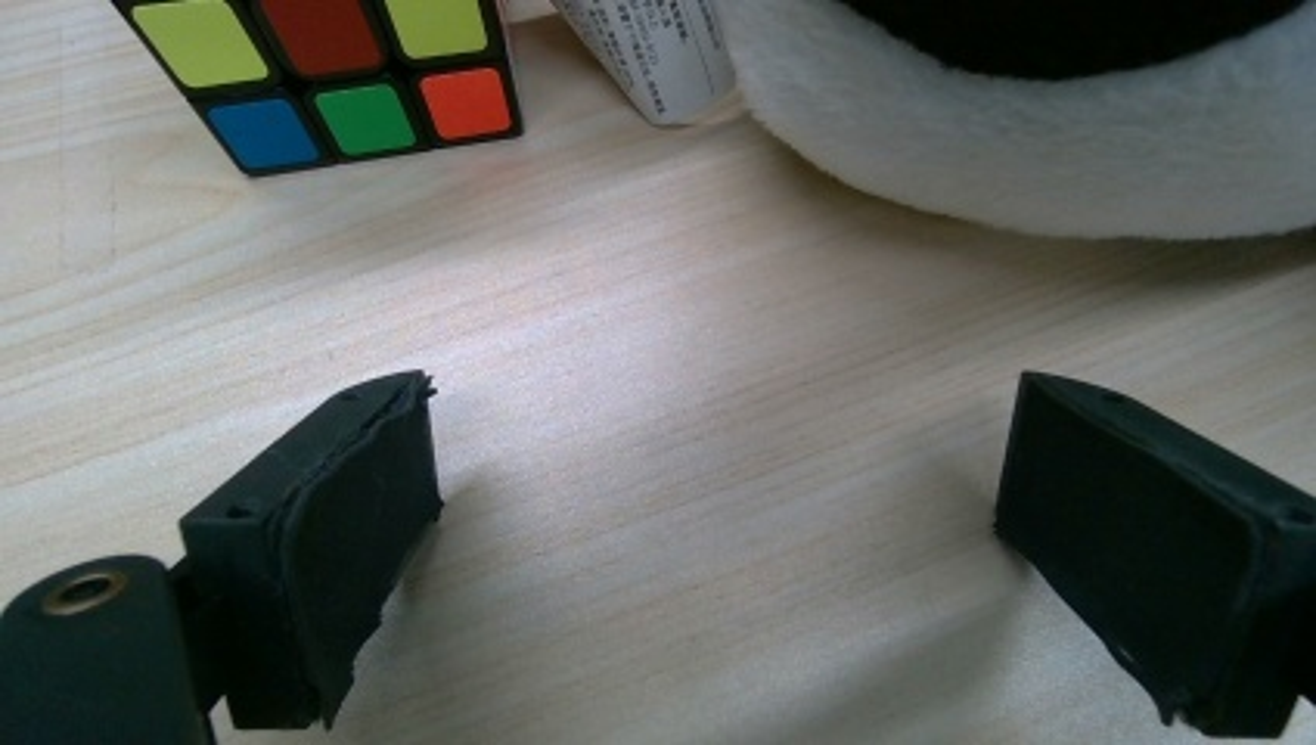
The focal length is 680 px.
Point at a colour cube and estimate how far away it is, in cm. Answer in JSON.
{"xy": [321, 82], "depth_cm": 11.7}
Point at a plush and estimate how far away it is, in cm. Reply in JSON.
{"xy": [1053, 116], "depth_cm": 7.5}
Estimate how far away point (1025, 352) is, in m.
0.113
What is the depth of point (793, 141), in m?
0.103
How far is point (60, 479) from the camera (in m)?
0.105
